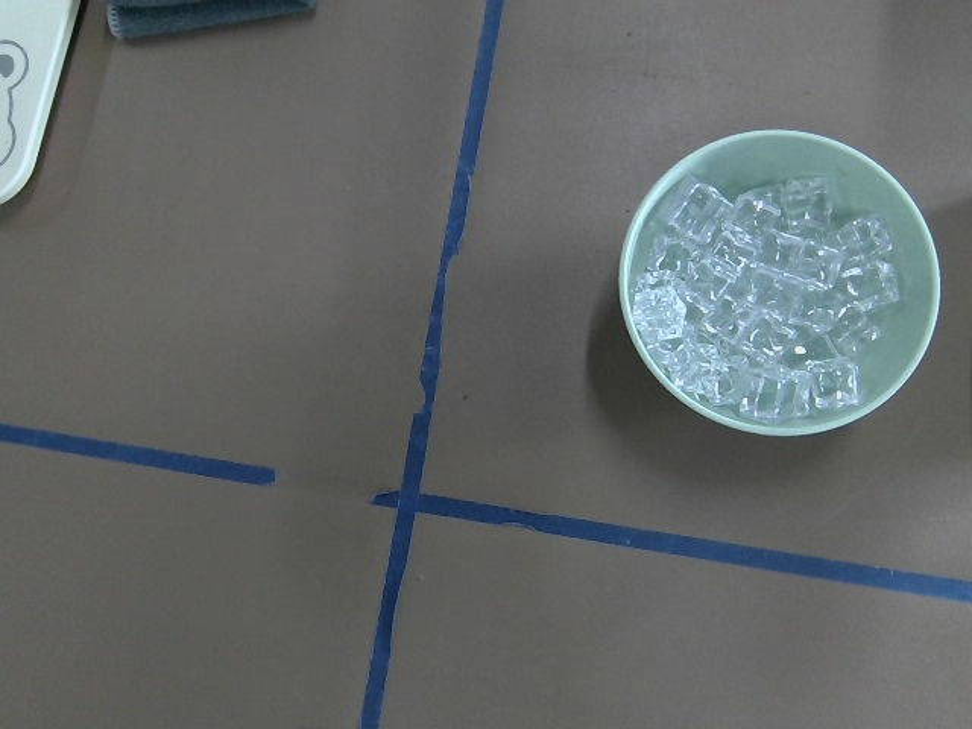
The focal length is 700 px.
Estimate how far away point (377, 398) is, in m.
0.373
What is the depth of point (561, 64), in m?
0.387
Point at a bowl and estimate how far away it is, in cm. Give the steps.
Location: (635, 257)
Edge pixels: (779, 131), (779, 436)
Size in pixels = 436 - 131 = 305 px
Real size ≈ 13.8 cm
Distance from the camera = focal length * real size / size in pixels = 700 * 13.8 / 305 = 31.7 cm
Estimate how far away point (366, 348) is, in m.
0.376
